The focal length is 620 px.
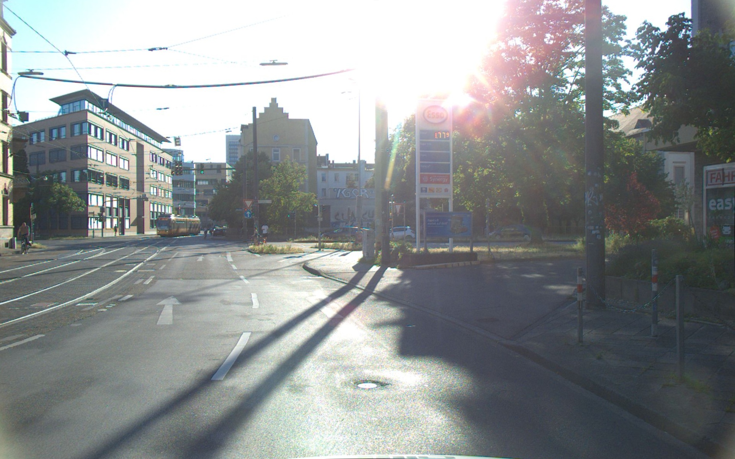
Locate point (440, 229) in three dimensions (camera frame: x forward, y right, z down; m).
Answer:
(22.85, 2.48, 0.13)

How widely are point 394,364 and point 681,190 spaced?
9129 millimetres

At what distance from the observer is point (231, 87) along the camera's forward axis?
915 inches

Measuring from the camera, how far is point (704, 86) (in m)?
11.1

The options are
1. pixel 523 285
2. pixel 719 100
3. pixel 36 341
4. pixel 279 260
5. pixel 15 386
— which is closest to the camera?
pixel 15 386

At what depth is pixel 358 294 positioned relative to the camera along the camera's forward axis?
1587 centimetres

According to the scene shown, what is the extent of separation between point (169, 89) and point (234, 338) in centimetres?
1612

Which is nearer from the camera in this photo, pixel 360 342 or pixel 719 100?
pixel 360 342

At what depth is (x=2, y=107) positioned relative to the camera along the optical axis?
4312cm

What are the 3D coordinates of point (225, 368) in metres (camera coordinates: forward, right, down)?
(6.92, -1.66, 1.52)

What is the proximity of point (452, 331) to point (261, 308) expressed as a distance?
456 cm

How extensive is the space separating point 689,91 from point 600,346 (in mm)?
5630

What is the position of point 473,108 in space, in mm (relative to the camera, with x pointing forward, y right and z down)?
(33739, 5447, -6119)

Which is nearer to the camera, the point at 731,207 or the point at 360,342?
the point at 360,342

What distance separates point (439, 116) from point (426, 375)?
24011 mm

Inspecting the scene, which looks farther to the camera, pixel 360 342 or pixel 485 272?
pixel 485 272

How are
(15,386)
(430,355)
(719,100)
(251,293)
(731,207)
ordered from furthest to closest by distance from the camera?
(731,207)
(251,293)
(719,100)
(430,355)
(15,386)

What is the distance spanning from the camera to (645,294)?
1109 cm

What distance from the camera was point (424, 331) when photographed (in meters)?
9.83

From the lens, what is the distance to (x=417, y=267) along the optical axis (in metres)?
21.2

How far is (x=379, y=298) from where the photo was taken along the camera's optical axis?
1530 cm

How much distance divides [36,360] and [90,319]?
385cm

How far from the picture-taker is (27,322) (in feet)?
35.4
